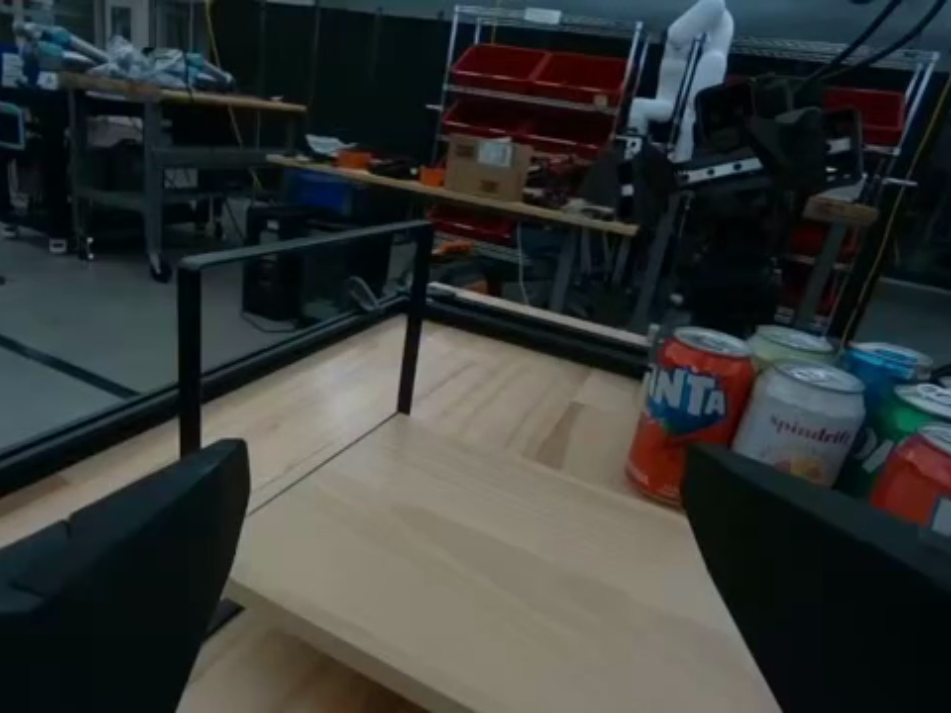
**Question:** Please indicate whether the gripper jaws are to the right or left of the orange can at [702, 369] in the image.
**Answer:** Left

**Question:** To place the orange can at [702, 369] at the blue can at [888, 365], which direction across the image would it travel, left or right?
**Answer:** Right

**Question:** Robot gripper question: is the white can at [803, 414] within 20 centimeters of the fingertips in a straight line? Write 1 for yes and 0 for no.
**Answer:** 0

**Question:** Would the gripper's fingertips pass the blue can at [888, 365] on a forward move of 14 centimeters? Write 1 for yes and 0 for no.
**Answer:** 0

